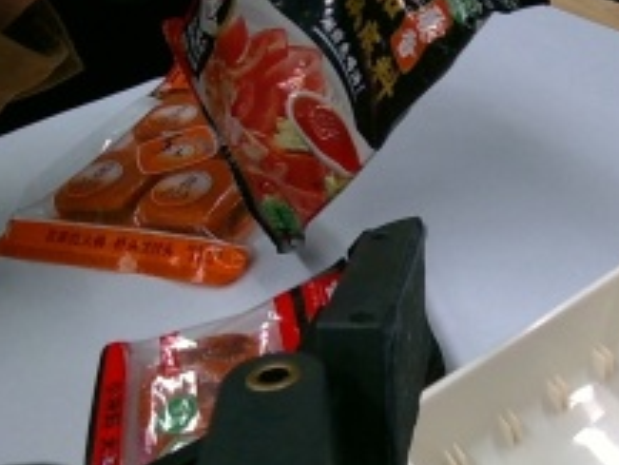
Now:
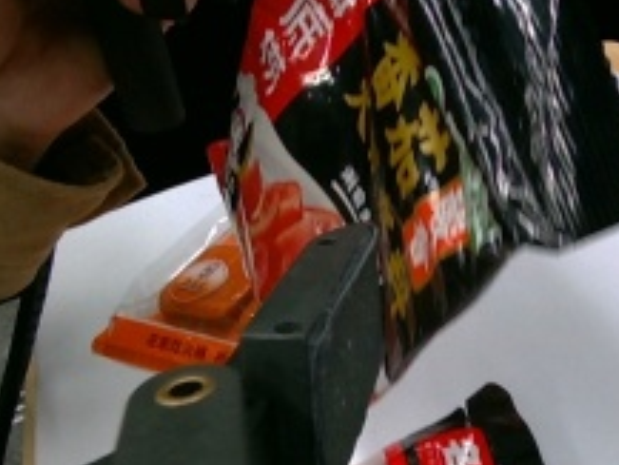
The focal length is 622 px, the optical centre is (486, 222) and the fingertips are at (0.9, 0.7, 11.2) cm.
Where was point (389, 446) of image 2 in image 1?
[277, 290]
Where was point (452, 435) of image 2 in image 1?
[334, 277]
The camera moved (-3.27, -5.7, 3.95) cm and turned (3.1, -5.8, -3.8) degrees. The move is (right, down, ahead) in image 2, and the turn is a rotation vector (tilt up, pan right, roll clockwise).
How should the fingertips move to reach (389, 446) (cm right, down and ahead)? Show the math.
In image 1: (277, 290)
Lens distortion: small
Without the rotation = (277, 290) rotated by (-3.1, 5.8, 3.8) degrees = (339, 310)
Disparity in y = 310 - 446 = -136 px
Pixels from centre = 310 - 222 = 88 px
Depth = (focal length * move down - pixels from centre * move ahead) / disparity = (622 * (-5.7) - 88 * 3.95) / (-136) = (-3545.4 - 347.6) / (-136) = -3893 / (-136) = 28.6 cm
Right of the camera = (x - centre x) * depth / focal length = (389 - 486) * 28.6 / 622 = -4.5 cm
Down from the camera = (y - centre y) * depth / focal length = (446 - 222) * 28.6 / 622 = 10.3 cm
From the fingertips = (right, down, depth) - fingertips = (-4.5, 10.3, 28.6) - (0.9, 0.7, 11.2) = (-5.4, 9.6, 17.4) cm
Would the fingertips close on that exact spot? no
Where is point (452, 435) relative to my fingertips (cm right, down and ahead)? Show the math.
In image 1: (334, 277)
Lens distortion: small
Without the rotation = (334, 277) rotated by (-3.1, 5.8, 3.8) degrees = (394, 302)
Disparity in y = 302 - 435 = -133 px
Pixels from centre = 302 - 222 = 80 px
Depth = (focal length * move down - pixels from centre * move ahead) / disparity = (622 * (-5.7) - 80 * 3.95) / (-133) = (-3545.4 - 316) / (-133) = -3861.4 / (-133) = 29.0 cm
Right of the camera = (x - centre x) * depth / focal length = (452 - 486) * 29.0 / 622 = -1.6 cm
Down from the camera = (y - centre y) * depth / focal length = (435 - 222) * 29.0 / 622 = 9.9 cm
From the fingertips = (right, down, depth) - fingertips = (-1.6, 9.9, 29.0) - (0.9, 0.7, 11.2) = (-2.5, 9.2, 17.8) cm
Would the fingertips close on that exact spot? no
